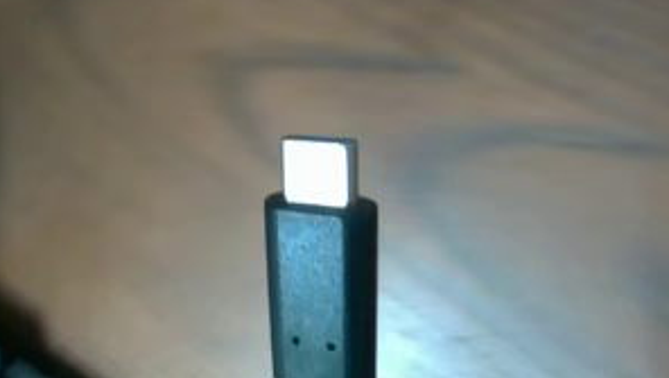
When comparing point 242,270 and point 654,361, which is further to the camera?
point 242,270

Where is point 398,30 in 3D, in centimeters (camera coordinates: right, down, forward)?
(2.5, -6.1, 29.0)

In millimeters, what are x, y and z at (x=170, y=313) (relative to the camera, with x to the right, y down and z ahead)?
(-75, 57, 331)

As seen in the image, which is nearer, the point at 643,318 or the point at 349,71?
the point at 643,318

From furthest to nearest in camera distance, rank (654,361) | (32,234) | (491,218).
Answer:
(32,234) → (491,218) → (654,361)

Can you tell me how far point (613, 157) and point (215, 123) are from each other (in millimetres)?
163

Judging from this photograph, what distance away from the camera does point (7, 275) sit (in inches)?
14.66

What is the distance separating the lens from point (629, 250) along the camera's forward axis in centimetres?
25.6

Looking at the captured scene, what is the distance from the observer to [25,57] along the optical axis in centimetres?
36.8

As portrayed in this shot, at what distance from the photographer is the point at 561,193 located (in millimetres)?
265

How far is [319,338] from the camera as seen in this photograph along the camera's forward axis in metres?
0.095

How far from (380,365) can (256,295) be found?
0.204 feet

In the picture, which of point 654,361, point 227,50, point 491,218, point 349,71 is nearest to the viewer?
point 654,361

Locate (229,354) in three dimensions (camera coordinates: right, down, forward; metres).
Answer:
(-0.047, 0.073, 0.319)

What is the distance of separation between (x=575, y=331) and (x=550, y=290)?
0.017 metres

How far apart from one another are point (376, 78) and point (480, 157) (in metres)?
0.052

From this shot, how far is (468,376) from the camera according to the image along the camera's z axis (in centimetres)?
27.7

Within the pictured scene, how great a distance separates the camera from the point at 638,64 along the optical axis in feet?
0.841

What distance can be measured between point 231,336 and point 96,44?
0.154 m

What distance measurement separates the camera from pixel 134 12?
34.1 cm

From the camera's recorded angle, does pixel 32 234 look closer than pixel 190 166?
No

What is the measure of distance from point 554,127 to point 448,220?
51mm

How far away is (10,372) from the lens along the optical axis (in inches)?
13.58
